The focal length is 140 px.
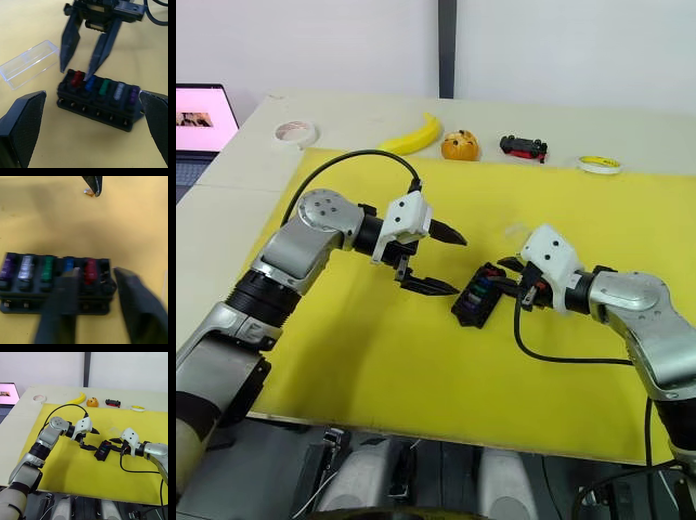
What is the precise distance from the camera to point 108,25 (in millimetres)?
164

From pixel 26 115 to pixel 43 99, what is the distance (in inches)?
1.13

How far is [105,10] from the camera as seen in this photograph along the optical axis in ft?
0.494

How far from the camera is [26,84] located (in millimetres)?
200

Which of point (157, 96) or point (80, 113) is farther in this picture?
point (80, 113)

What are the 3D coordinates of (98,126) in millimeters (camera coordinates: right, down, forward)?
(17, 49, 160)

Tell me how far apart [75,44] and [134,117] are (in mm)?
110

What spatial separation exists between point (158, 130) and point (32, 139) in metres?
0.072

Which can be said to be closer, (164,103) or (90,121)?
(164,103)

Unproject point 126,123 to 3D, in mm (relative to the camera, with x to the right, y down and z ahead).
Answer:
(47, 44, 154)

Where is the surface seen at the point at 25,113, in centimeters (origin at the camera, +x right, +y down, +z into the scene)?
(-2.9, 1.5, 6.8)

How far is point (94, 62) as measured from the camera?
0.157 metres

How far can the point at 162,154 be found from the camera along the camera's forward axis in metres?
0.075

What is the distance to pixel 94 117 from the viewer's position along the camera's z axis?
161mm

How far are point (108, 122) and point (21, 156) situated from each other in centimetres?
11.0

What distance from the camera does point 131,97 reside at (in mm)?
152

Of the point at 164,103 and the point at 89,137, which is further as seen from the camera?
the point at 89,137

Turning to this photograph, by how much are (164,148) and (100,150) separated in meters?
0.080

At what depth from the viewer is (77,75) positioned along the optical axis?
167 mm

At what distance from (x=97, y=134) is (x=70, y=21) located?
133 millimetres

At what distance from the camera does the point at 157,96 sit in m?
0.082
